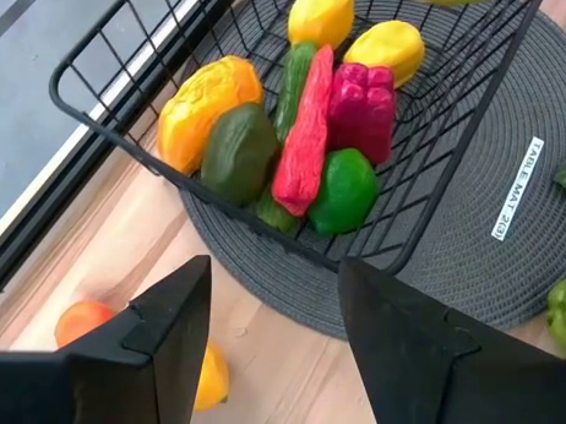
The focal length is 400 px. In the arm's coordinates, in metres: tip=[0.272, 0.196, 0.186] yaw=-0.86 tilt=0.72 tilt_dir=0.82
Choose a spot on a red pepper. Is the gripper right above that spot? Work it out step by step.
Red pepper: at (299, 170)
Where the gripper would land: (286, 329)
Offset right in the picture ≈ 0.013 m
Offset up in the picture ≈ 0.096 m
Picture right, in the arm's axes = (cos(yaw), sin(yaw)) = (cos(-0.86), sin(-0.86)) = (0.652, -0.758)
Picture up, in the arm's axes = (-sin(yaw), cos(yaw)) = (0.758, 0.652)
Move = offset right * picture right + offset up * picture up = 0.013 * (0.652, -0.758) + 0.096 * (0.758, 0.652) = (0.081, 0.053) m
Goal = tip + move = (0.272, 0.196) + (0.081, 0.053) = (0.353, 0.249) m
Distance to move = sqrt(0.081^2 + 0.053^2) = 0.097 m
Lined up (within 0.02 m)? 0.097 >= 0.02, so no
